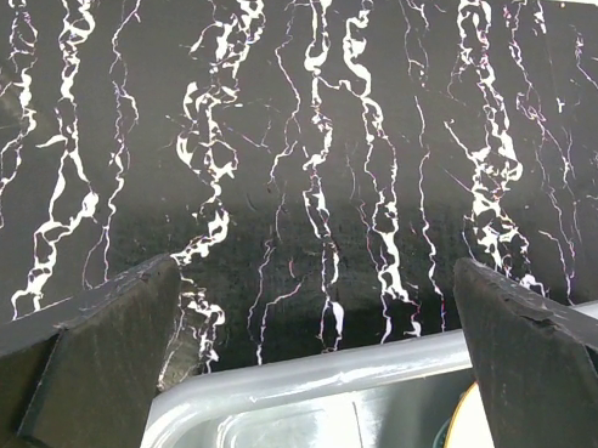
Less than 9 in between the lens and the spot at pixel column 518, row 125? No.
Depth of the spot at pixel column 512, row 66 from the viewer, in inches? Approx. 18.9 in.
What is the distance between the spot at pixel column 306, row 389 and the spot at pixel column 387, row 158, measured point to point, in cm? Approx. 25.3 cm.
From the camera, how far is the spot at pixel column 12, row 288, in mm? Approx. 377 mm.
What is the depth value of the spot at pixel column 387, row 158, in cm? Approx. 43.9 cm.
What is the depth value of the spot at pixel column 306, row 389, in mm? Approx. 248 mm.
